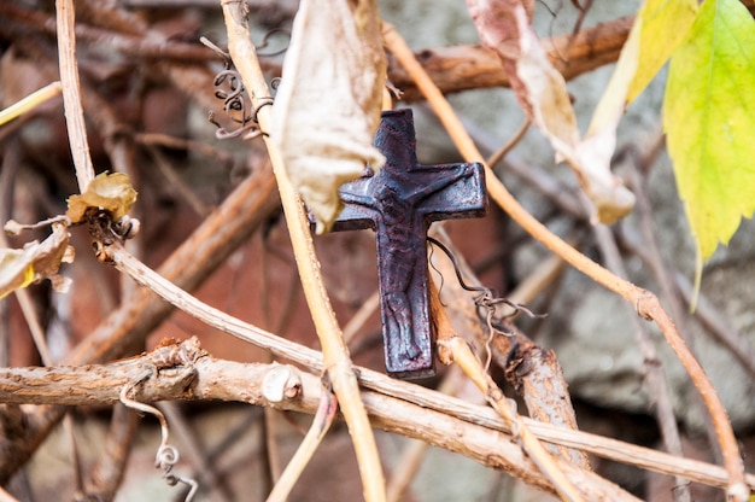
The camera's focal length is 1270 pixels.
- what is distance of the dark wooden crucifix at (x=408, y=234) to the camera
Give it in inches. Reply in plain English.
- From the lens, the dark wooden crucifix at (x=408, y=234) is about 11 inches away.
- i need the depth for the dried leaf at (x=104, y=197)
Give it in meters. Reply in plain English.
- From the lens, the dried leaf at (x=104, y=197) is about 0.25 meters away.
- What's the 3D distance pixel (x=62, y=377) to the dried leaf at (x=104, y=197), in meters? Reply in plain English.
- Measured in 3D, the distance from pixel (x=62, y=377) to the dried leaf at (x=104, y=197) is 0.04 meters.
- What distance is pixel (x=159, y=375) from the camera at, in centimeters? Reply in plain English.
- Pixel (x=159, y=375) sits 25 centimeters from the camera.
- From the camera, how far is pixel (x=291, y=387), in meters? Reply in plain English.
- The z-distance from the camera to pixel (x=291, y=387) is 0.25 meters.
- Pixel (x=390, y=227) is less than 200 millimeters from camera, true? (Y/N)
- N
